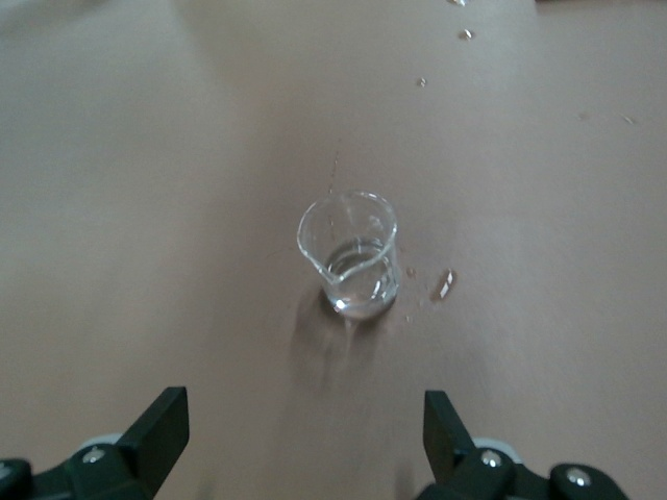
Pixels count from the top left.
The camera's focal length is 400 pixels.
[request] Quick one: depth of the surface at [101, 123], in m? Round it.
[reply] 0.38 metres from the camera.
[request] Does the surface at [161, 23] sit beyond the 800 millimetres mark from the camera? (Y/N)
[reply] N.
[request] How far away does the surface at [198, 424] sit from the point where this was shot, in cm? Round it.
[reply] The depth is 21 centimetres.
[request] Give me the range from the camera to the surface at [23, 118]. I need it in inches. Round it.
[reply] Depth: 16 inches.
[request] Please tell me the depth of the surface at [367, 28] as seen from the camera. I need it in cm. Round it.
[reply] I'd say 39 centimetres.
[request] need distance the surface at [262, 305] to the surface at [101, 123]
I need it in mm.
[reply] About 276 millimetres apart.
